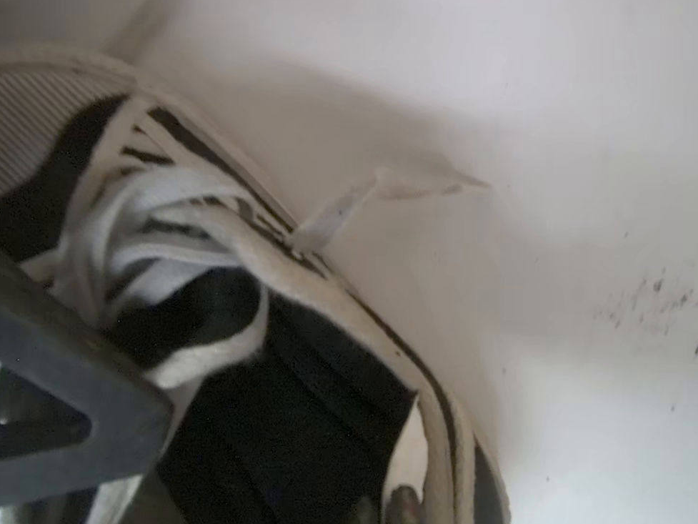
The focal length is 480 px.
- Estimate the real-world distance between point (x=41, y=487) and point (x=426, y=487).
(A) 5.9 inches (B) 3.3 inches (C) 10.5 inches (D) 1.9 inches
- B
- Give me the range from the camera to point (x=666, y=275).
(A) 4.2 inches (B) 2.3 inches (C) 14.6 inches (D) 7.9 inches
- D
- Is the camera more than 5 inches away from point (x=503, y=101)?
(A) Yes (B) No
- A
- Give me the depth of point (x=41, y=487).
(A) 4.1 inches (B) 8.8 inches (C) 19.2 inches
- A
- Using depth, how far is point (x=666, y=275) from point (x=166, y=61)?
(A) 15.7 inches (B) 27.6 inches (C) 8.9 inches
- C
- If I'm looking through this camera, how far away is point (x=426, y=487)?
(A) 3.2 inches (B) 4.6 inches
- B
